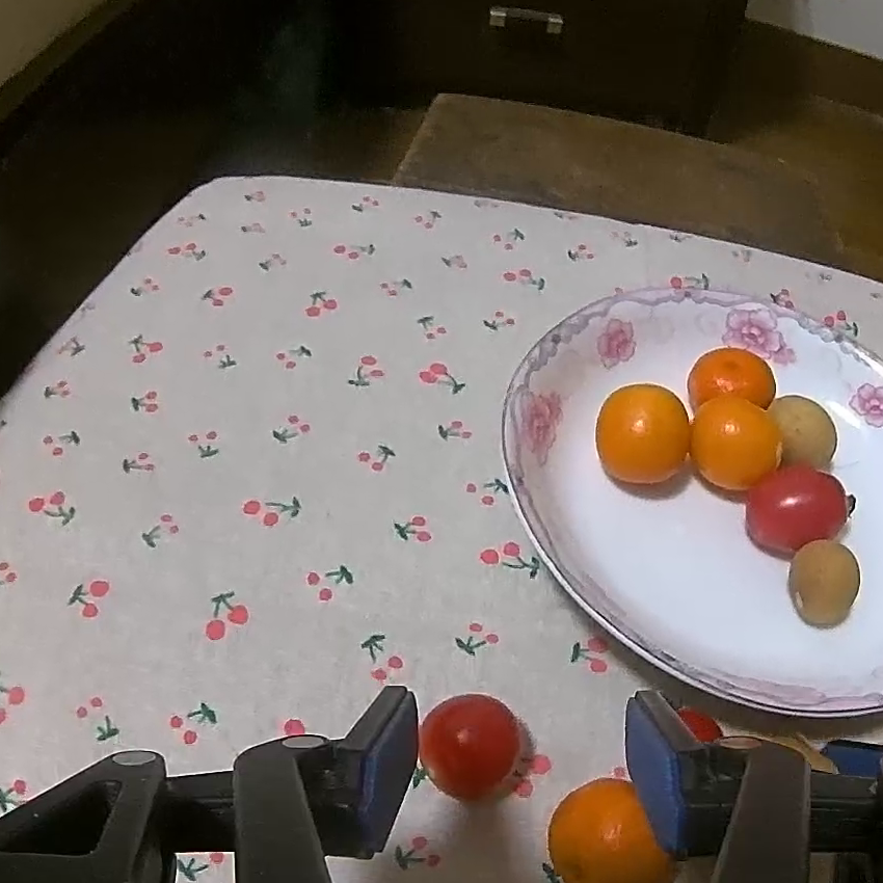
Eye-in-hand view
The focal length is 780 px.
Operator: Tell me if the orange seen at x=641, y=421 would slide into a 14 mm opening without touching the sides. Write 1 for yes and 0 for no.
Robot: 0
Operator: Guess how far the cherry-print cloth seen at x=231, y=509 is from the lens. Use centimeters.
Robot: 25.3
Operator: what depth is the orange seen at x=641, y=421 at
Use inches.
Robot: 10.3
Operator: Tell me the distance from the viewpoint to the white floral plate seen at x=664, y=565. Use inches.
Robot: 10.4
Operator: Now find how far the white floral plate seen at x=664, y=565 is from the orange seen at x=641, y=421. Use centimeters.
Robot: 5.0
